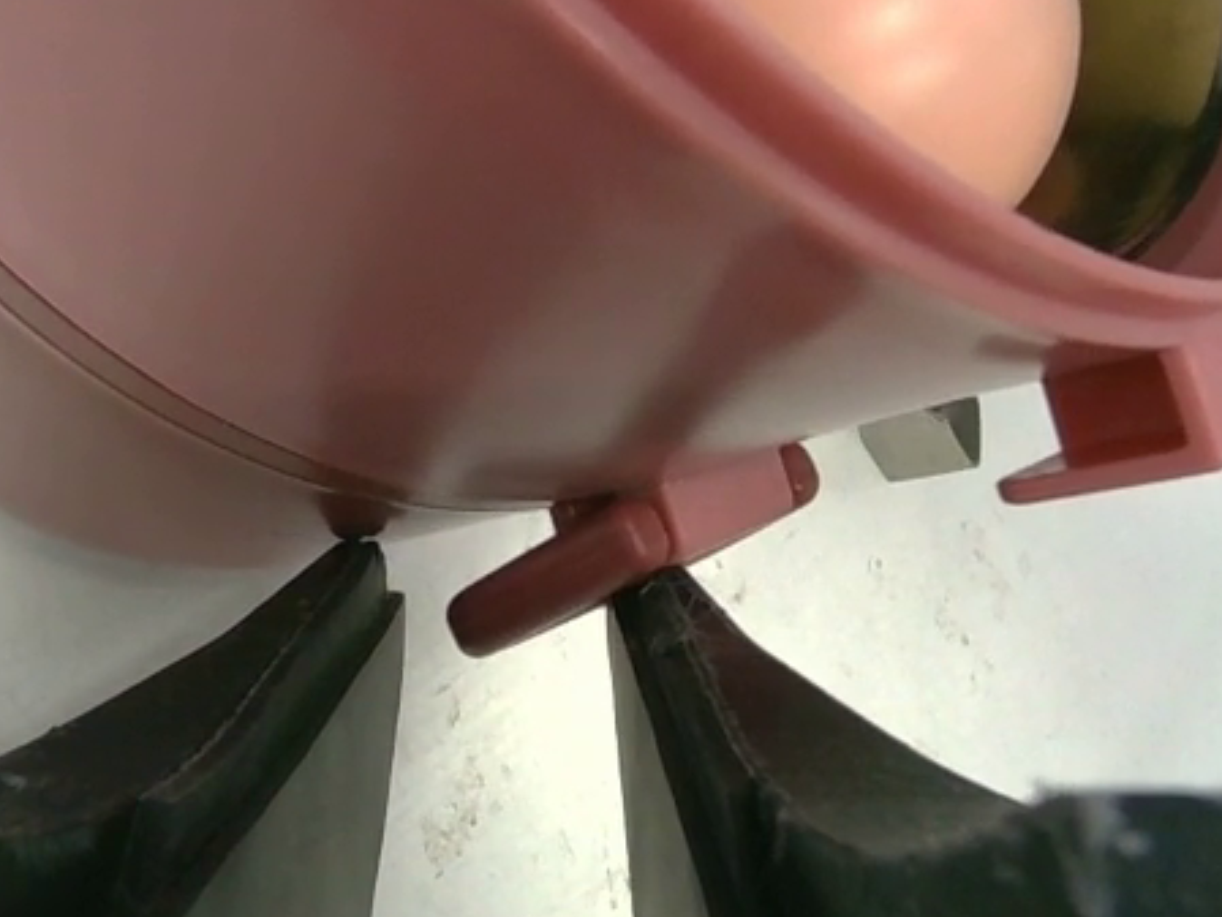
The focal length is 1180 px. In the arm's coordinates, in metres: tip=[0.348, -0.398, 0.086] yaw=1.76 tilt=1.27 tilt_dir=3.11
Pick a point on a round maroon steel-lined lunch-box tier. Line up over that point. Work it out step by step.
Round maroon steel-lined lunch-box tier: at (306, 213)
Going straight down, the gripper lands at: (503, 567)
Offset right in the picture ≈ -0.051 m
Offset up in the picture ≈ 0.010 m
Picture right, in the arm's axes = (cos(yaw), sin(yaw)) = (cos(1.76), sin(1.76)) = (-0.188, 0.982)
Picture up, in the arm's axes = (-sin(yaw), cos(yaw)) = (-0.982, -0.188)
Move = offset right × picture right + offset up × picture up = -0.051 × (-0.188, 0.982) + 0.010 × (-0.982, -0.188) = (0.000, -0.052) m
New position = tip + move = (0.348, -0.398) + (0.000, -0.052) = (0.348, -0.450) m
Distance to move = √(0.000² + (-0.052)²) = 0.052 m
Lined up before the move (within 0.02 m)? 0.052 ≥ 0.02, so no
